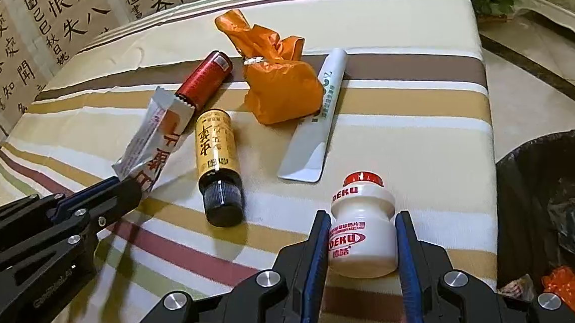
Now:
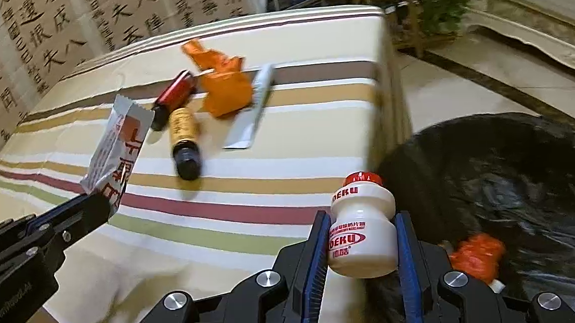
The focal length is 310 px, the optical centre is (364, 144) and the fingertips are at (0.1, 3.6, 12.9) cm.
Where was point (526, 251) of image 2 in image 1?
out of view
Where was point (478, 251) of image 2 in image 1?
[561, 289]
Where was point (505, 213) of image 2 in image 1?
out of view
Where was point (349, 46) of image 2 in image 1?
[442, 34]
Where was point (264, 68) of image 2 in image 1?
[334, 54]
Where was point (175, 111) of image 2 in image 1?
[203, 114]
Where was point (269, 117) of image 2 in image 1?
[346, 131]
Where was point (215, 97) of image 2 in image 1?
[267, 99]
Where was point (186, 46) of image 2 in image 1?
[223, 19]
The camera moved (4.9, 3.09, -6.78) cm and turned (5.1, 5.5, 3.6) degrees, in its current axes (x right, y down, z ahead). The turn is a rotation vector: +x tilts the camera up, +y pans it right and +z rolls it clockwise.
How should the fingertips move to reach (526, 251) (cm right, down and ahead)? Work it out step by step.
In image 1: out of view, so can't triangulate
Depth: about 25.7 cm
Right of the camera: about 15.7 cm
Down from the camera: about 10.4 cm
From the fingertips = (right, down, depth) - fingertips = (15.7, 10.4, 25.7) - (0.1, 3.6, 12.9) = (15.6, 6.8, 12.8) cm
Between the fingers? no
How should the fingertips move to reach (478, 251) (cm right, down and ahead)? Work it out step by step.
In image 1: (561, 289)
Lens distortion: too large to triangulate
Depth: about 27.2 cm
Right of the camera: about 11.0 cm
Down from the camera: about 10.3 cm
From the fingertips = (right, down, depth) - fingertips = (11.0, 10.3, 27.2) - (0.1, 3.6, 12.9) = (10.9, 6.7, 14.3) cm
Between the fingers? no
